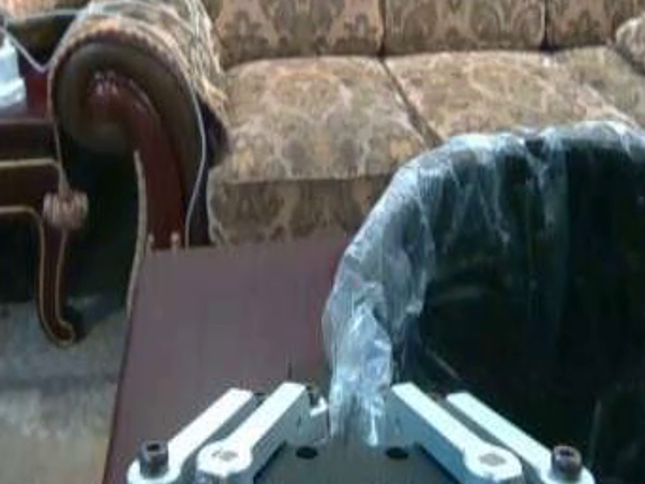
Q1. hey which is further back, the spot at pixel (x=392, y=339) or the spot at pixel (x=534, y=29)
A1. The spot at pixel (x=534, y=29).

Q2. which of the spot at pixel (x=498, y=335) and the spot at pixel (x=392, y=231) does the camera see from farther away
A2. The spot at pixel (x=498, y=335).

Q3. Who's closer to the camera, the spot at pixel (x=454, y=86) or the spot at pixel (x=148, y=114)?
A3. The spot at pixel (x=148, y=114).

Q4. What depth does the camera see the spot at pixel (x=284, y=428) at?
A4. 144 millimetres.

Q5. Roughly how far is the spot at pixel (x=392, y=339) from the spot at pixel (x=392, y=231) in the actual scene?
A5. 27 millimetres.

